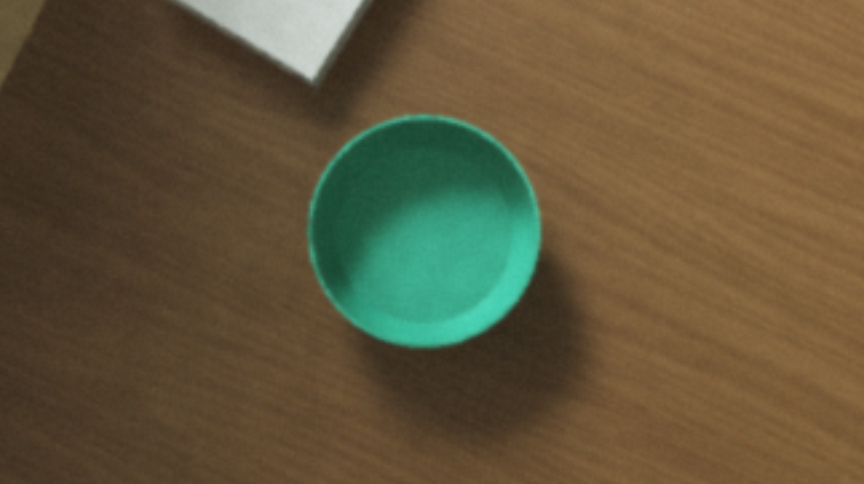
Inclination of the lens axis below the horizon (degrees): 86
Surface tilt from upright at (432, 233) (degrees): 90
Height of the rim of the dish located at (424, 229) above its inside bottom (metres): 0.029
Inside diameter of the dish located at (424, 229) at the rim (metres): 0.098
